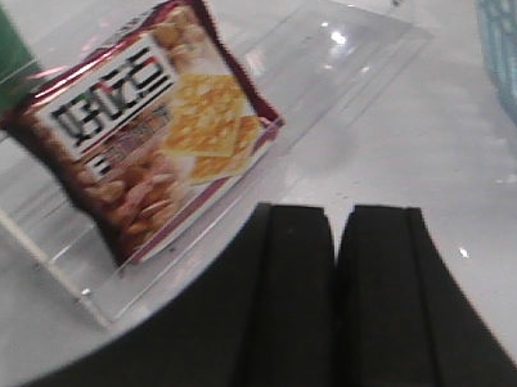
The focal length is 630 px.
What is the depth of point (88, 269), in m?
0.414
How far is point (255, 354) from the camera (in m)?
0.077
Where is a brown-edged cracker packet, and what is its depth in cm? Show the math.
Location: (148, 129)
Edge pixels: (67, 191), (241, 67)
Size in the image = sqrt((241 - 67)^2 + (191 - 67)^2) = 214 px
Physical size: about 13.5 cm
Distance from the camera = focal length * physical size / size in the image = 630 * 13.5 / 214 = 39.7 cm
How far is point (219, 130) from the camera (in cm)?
41.8
